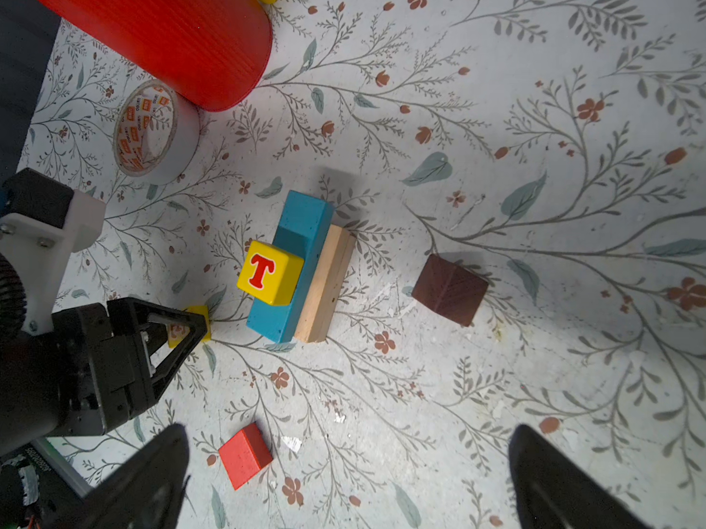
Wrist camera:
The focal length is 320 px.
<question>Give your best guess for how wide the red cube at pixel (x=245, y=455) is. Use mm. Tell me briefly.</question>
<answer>roughly 34 mm</answer>
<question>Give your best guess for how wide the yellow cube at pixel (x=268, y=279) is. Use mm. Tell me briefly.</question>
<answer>roughly 33 mm</answer>
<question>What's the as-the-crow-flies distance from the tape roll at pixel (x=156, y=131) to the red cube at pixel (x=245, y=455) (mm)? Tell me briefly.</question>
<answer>Estimated: 306 mm.</answer>
